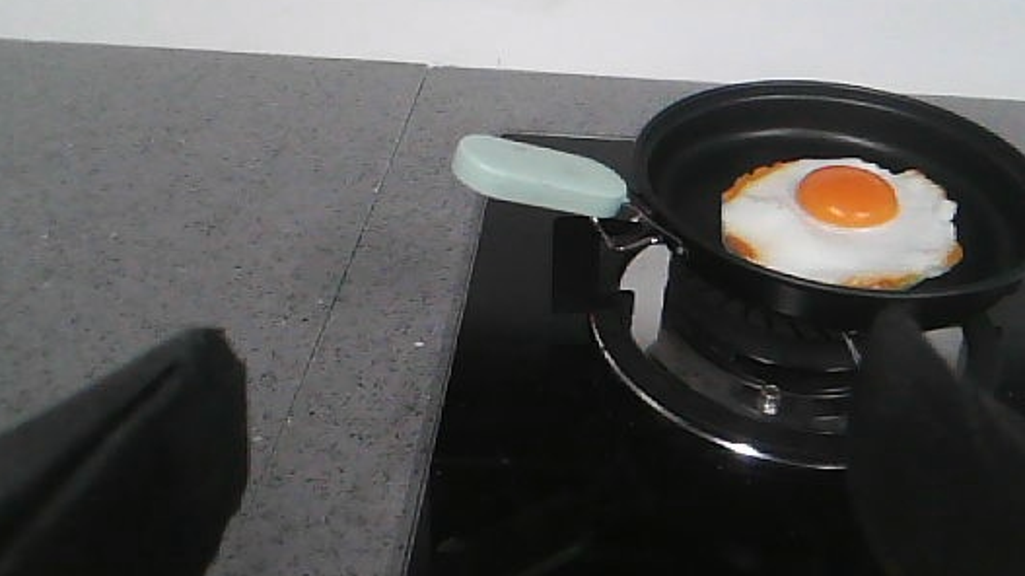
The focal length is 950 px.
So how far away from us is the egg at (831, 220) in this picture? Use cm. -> 37.9
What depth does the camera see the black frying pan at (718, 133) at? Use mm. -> 452
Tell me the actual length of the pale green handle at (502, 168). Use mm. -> 64
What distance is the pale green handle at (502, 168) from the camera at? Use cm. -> 32.1
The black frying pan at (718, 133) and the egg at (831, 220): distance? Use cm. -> 8.9
